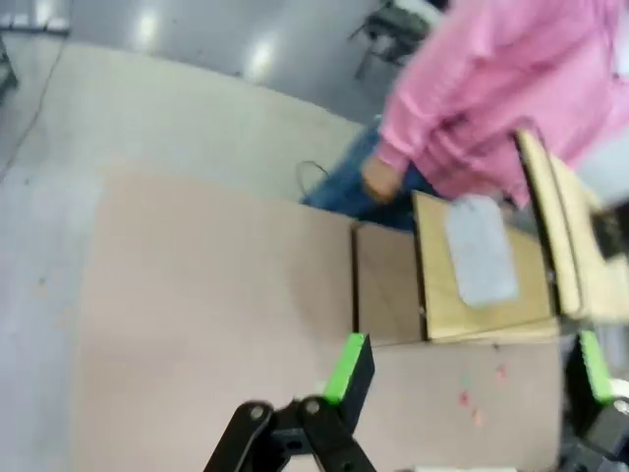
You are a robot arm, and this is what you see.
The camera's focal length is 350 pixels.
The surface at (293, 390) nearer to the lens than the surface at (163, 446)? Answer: No
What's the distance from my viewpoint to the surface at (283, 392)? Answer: 49.4 centimeters
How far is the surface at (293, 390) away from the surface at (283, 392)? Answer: 1.8 centimeters
